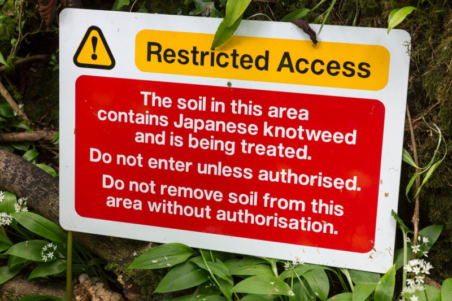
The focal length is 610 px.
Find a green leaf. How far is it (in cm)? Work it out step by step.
Position in the image: (163, 256)
Endpoints: (127, 267), (192, 249)
Span in pixels = √((192 - 127)² + (267 - 249)²) = 67 px
Real span ≈ 11.7 cm
Depth = focal length × real span / span in pixels = 610 × 11.7 / 67 = 106.5 cm
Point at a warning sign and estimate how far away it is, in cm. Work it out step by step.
Position in the image: (232, 136)
Endpoints: (60, 110), (399, 158)
Span in pixels = √((399 - 60)² + (158 - 110)²) = 342 px
Real span ≈ 58.4 cm
Depth = focal length × real span / span in pixels = 610 × 58.4 / 342 = 104.2 cm
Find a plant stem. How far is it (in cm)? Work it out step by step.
Position in the image: (417, 182)
Endpoints: (407, 104), (415, 257)
Span in pixels = √((415 - 407)² + (257 - 104)²) = 153 px
Real span ≈ 25.5 cm
Depth = focal length × real span / span in pixels = 610 × 25.5 / 153 = 101.7 cm
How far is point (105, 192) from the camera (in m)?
1.110
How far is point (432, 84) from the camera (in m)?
1.004
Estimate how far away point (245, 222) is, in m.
1.064
